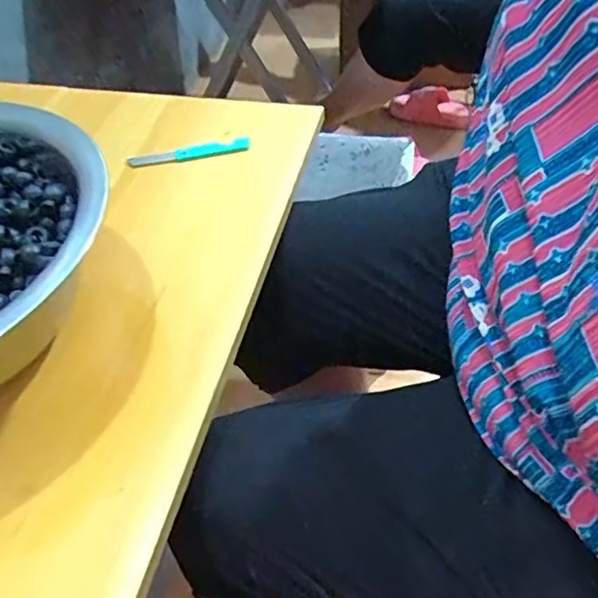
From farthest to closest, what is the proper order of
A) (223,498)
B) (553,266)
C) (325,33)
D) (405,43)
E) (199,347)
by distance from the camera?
(325,33), (405,43), (199,347), (223,498), (553,266)

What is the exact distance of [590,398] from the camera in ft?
0.677

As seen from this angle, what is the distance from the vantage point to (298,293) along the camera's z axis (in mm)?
484

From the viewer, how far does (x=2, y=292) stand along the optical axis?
1.167 feet

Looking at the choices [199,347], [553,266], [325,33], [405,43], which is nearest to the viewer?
[553,266]

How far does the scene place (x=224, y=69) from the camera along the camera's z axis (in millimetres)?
1323

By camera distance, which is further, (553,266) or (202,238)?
(202,238)

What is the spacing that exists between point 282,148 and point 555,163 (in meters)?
0.355

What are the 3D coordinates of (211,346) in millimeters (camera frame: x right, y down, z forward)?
(-61, 33, 411)

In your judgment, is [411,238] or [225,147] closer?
[411,238]

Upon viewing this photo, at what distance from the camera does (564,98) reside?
9.33 inches

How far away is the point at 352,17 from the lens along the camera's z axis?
1.502 metres

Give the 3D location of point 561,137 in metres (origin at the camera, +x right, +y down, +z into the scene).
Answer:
(0.105, -0.065, 0.236)

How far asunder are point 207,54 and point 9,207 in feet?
4.728

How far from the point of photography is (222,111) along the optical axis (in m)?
0.593

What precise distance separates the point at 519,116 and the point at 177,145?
382 mm

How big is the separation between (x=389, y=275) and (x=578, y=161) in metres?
0.253

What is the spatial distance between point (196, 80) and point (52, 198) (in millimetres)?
1385

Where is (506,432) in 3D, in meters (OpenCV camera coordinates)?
(0.109, 0.070, 0.308)

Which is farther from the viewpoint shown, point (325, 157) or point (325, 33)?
point (325, 33)

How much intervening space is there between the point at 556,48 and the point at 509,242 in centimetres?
8.3

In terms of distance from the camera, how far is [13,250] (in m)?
0.373

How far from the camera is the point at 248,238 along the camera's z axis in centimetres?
48.3
